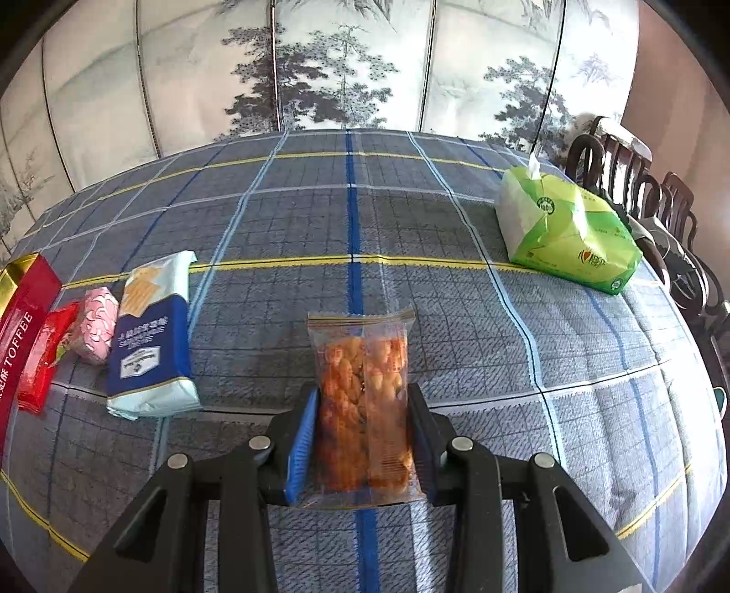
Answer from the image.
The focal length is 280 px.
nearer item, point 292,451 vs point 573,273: Point 292,451
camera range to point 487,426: 4.8 inches
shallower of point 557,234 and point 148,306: Point 148,306
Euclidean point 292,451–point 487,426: 3.8 inches
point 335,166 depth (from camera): 11.6 inches
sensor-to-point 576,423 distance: 4.6 inches
